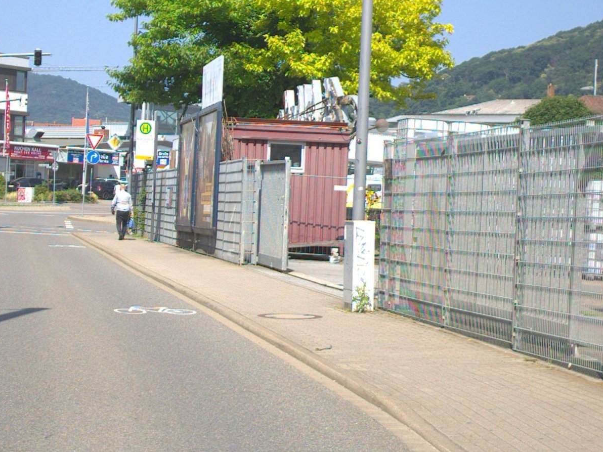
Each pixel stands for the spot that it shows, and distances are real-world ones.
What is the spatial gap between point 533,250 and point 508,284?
81 cm

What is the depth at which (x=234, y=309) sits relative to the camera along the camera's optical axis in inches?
826

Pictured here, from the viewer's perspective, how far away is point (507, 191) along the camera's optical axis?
664 inches

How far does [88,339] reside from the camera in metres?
16.8

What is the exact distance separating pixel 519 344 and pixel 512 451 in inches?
235

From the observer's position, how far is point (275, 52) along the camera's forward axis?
5322 cm

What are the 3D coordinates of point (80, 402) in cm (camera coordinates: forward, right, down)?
(1186, -151, 121)

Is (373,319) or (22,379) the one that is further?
(373,319)

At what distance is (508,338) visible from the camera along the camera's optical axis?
16964mm

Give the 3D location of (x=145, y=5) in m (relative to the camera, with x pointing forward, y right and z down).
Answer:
(54.42, -4.90, -6.92)

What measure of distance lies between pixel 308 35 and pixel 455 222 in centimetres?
3078

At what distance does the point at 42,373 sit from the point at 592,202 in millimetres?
5068

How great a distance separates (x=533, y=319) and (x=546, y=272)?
571mm

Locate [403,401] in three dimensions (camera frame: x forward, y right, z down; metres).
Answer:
(12.24, 0.72, 1.23)

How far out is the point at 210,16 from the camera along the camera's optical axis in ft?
179

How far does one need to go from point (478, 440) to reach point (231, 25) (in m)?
44.0

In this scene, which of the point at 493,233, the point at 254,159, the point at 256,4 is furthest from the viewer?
the point at 256,4

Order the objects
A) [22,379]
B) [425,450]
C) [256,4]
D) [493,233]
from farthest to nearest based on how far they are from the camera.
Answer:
[256,4] > [493,233] > [22,379] > [425,450]

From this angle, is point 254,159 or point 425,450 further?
point 254,159

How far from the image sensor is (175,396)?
12.6m

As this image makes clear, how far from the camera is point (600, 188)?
14016 millimetres

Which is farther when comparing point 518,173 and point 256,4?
point 256,4

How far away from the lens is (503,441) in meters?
10.6
